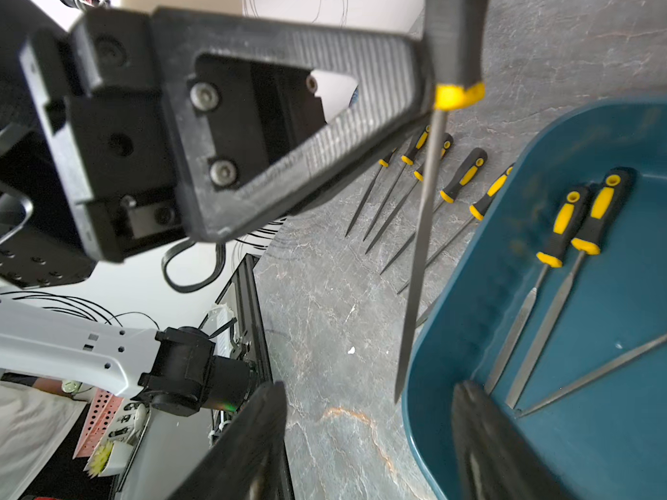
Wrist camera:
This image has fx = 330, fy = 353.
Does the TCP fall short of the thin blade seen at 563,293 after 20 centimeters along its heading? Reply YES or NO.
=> NO
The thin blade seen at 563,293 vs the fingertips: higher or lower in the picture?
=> In the picture, the thin blade seen at 563,293 appears higher than the fingertips.
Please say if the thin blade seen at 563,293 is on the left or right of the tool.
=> Should be right.
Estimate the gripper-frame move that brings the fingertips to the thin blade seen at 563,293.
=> Move the gripper 13.7 centimeters right, 6.3 centimeters down and 12.2 centimeters forward.
